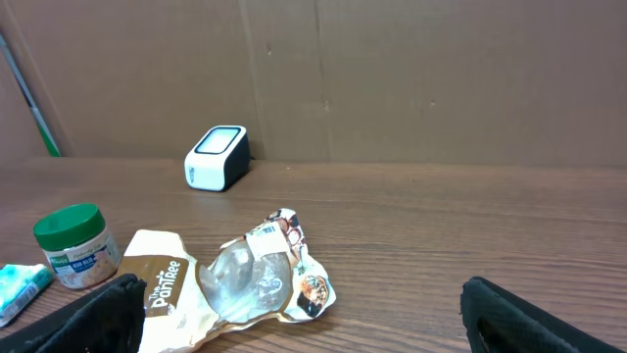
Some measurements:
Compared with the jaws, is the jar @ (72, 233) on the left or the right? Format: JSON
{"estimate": "left"}
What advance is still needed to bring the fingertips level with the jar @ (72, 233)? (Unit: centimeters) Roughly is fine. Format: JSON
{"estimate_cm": 22}
